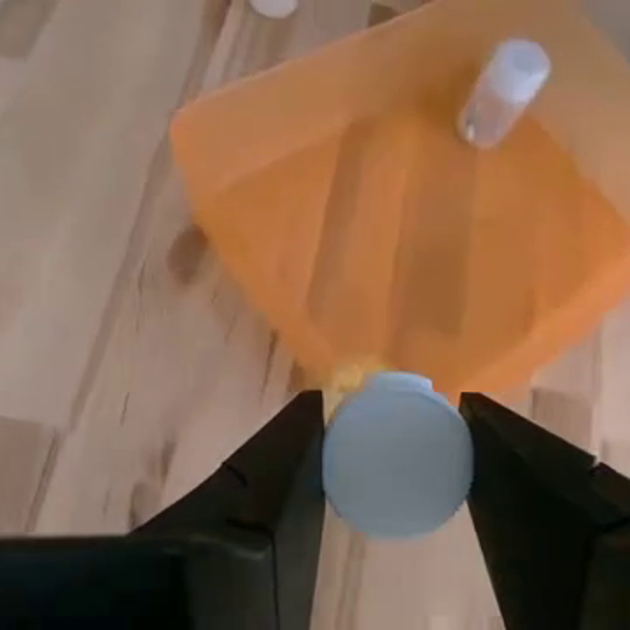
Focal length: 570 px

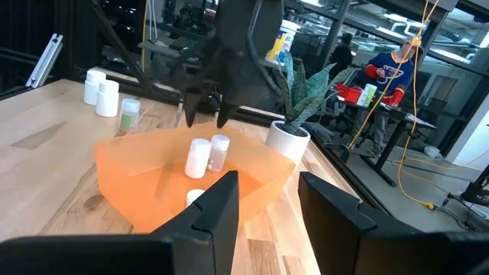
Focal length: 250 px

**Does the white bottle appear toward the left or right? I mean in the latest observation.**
left

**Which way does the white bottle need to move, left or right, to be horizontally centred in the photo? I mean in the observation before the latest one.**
left

